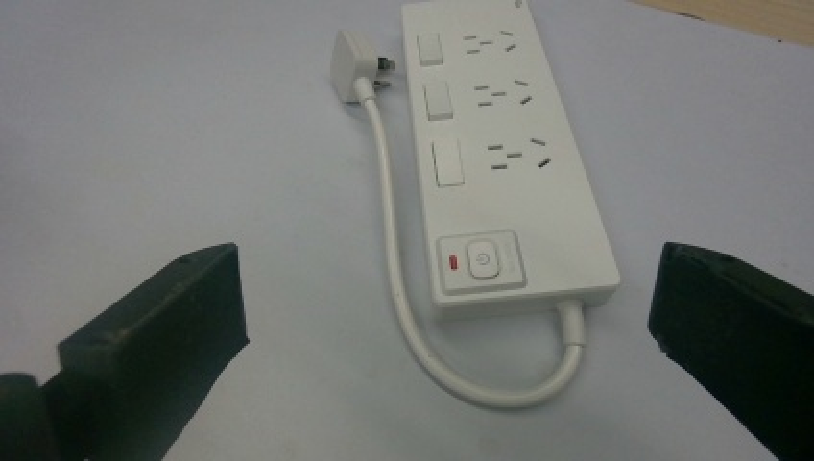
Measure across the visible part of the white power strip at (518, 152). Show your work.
Actual span ≈ 8.4 cm
Opposite edges: (417, 164), (575, 146)
Span in pixels = √((575 − 417)² + (164 − 146)²) = 159 px
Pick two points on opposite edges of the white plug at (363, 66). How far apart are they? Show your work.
Actual span ≈ 4.2 cm
Opposite edges: (331, 66), (394, 66)
Span in pixels = 394 − 331 = 63 px
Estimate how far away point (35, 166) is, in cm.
27.6
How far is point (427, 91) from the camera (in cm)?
24.4
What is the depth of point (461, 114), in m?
0.236
